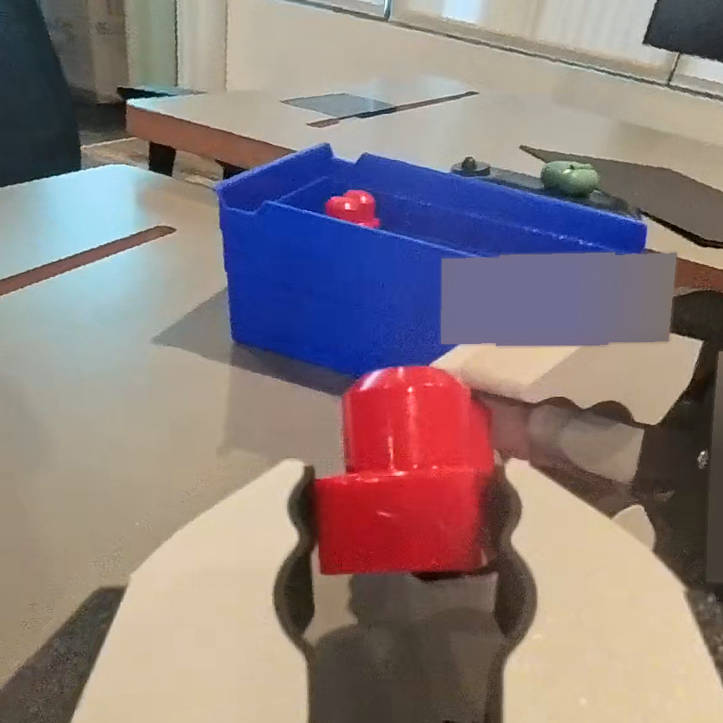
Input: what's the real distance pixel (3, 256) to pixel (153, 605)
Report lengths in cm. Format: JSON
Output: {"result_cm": 55.8}
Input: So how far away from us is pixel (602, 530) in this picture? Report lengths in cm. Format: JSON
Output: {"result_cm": 10.0}
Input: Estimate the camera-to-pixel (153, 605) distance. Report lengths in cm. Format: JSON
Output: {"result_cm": 8.7}
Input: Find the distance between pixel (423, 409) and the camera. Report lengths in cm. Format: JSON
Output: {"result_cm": 12.9}
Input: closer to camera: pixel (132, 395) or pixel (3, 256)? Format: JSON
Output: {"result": "pixel (132, 395)"}
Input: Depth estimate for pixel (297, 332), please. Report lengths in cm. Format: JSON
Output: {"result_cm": 48.3}
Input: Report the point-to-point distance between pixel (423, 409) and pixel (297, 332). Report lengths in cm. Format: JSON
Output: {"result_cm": 35.9}
